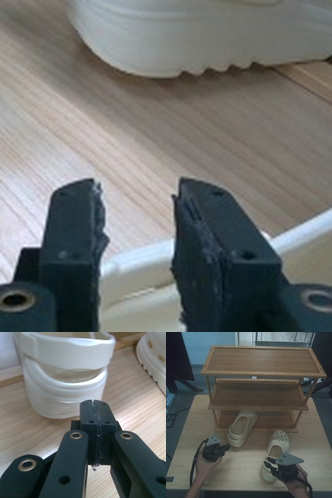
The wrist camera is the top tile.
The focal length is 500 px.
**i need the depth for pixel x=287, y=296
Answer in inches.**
approximately 2.9 inches

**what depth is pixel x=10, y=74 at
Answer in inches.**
approximately 11.6 inches

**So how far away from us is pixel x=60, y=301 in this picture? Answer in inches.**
approximately 2.9 inches

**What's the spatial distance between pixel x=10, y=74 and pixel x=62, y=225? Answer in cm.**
approximately 23.3 centimetres

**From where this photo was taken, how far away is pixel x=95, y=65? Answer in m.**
approximately 0.310 metres

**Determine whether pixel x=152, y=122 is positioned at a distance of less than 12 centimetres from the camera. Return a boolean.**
false

